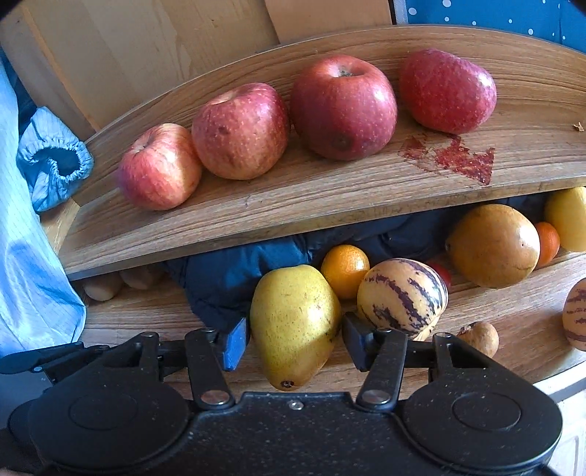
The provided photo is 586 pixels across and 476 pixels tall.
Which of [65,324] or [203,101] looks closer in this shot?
[203,101]

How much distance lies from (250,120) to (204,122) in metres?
0.031

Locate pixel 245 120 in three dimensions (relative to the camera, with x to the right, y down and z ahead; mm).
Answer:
(-29, -75, 141)

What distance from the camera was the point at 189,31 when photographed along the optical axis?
6.00 inches

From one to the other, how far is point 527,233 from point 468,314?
6.7cm

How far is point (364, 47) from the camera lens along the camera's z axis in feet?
0.498

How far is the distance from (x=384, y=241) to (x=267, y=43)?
0.175 m

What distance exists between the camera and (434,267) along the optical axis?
16.5 cm

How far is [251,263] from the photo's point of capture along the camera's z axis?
176mm

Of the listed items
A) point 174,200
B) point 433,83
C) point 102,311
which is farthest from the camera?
point 102,311

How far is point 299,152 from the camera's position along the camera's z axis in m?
0.181

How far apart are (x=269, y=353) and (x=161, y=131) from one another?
0.159 metres

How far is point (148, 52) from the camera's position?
0.526 feet

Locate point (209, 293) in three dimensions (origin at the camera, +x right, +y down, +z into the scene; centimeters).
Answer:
(-6.3, 3.0, 19.0)

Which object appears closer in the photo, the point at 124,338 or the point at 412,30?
the point at 412,30

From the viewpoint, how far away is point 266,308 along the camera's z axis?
131 millimetres

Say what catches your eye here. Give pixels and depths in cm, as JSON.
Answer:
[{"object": "striped melon", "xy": [402, 297], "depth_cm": 12.5}, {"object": "yellow pear", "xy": [293, 322], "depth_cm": 12.4}]

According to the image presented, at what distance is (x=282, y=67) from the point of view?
16.5 centimetres
